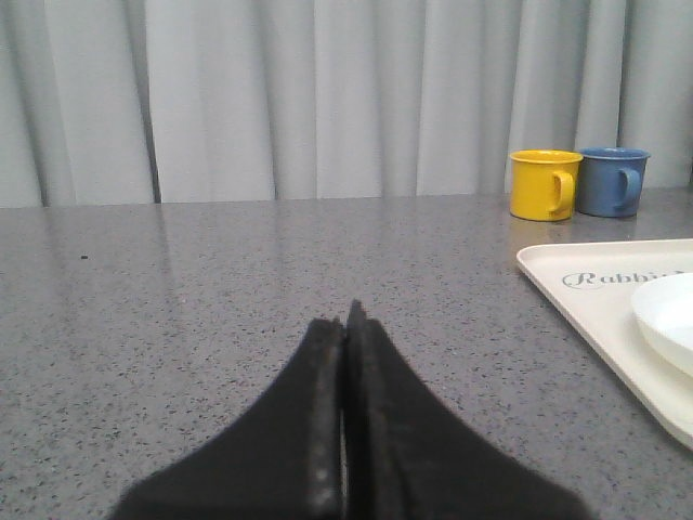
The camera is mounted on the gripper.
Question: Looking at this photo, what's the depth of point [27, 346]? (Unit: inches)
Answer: approximately 14.0 in

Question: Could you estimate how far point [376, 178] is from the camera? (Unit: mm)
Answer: approximately 723 mm

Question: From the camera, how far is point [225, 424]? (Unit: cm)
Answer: approximately 26.9 cm

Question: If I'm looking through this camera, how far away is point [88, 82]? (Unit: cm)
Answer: approximately 66.5 cm

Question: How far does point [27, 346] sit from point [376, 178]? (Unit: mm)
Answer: approximately 471 mm

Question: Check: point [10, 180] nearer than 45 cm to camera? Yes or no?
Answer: no

